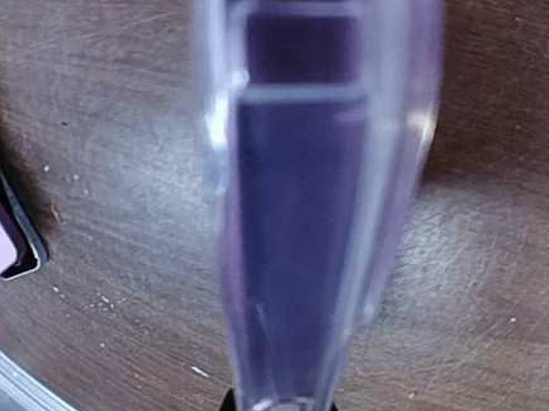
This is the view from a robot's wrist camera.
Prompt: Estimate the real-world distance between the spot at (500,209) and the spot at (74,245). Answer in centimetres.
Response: Around 18.9cm.

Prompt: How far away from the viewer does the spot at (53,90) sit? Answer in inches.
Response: Around 6.2in.

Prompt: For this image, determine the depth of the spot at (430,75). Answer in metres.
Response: Around 0.097m.

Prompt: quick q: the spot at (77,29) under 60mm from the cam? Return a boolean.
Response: False

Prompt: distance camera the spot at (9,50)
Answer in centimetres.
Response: Around 15.9cm.

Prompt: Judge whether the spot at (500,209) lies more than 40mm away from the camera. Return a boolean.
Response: True

